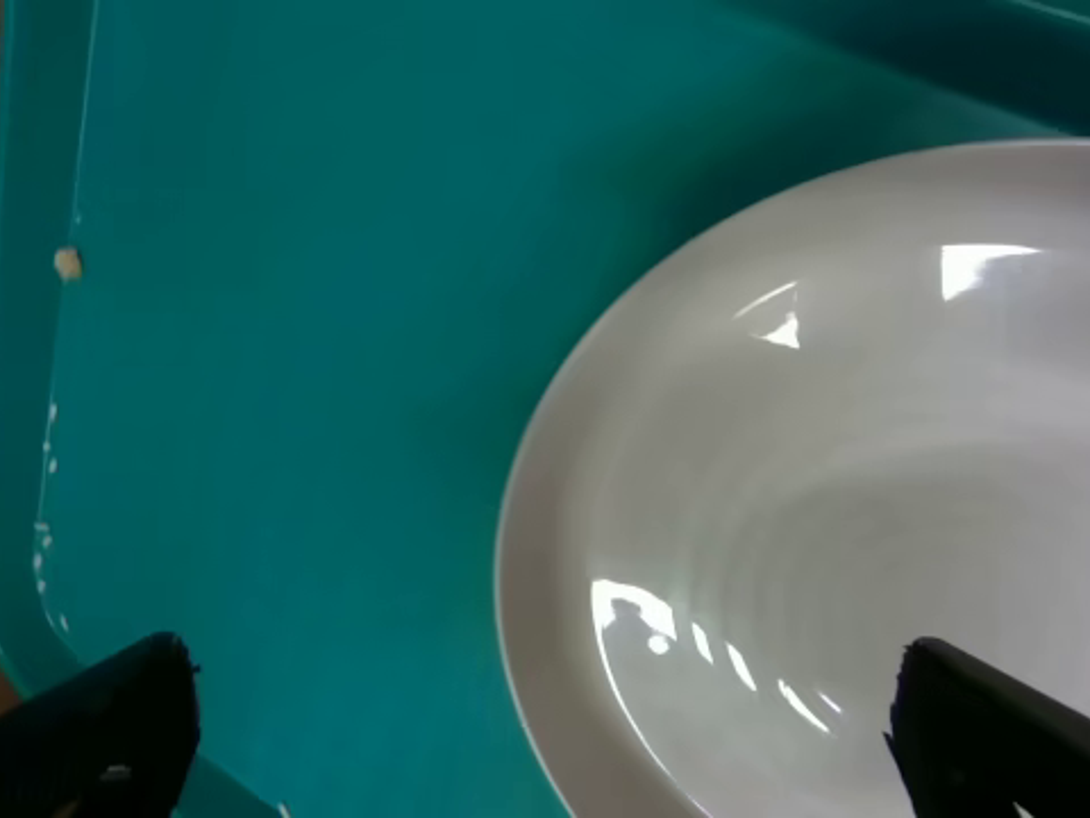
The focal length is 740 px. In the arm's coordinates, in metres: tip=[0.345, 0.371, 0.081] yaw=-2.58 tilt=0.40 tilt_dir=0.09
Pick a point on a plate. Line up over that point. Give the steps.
Plate: pixel (904, 421)
Going straight down, the gripper lands at: (672, 474)
Offset right in the picture ~ 0.047 m
Offset up in the picture ~ 0.018 m
Picture right, in the arm's axes = (cos(yaw), sin(yaw)) = (cos(-2.58), sin(-2.58)) = (-0.846, -0.533)
Picture up, in the arm's axes = (-sin(yaw), cos(yaw)) = (0.533, -0.846)
Move = offset right * picture right + offset up * picture up = 0.047 * (-0.846, -0.533) + 0.018 * (0.533, -0.846) = (-0.030, -0.040) m
Goal = tip + move = (0.345, 0.371) + (-0.030, -0.040) = (0.315, 0.331) m
Distance to move = sqrt((-0.030)**2 + (-0.040)**2) = 0.050 m
Lined up before moving (within 0.02 m)? 0.050 >= 0.02, so no
